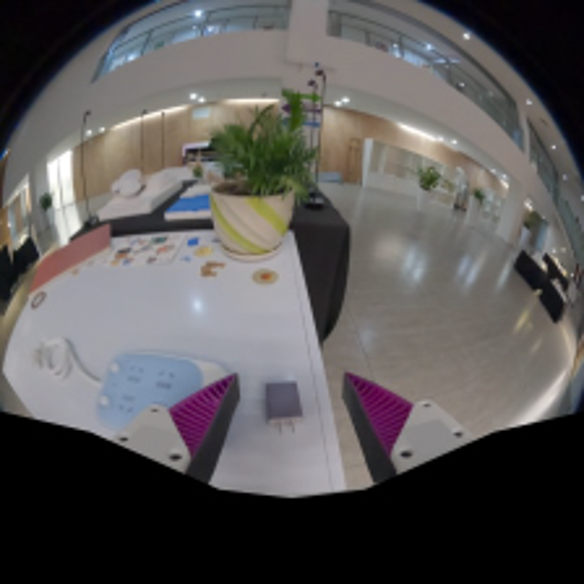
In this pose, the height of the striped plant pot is 147 mm.
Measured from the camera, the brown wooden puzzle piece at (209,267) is 461 mm away.
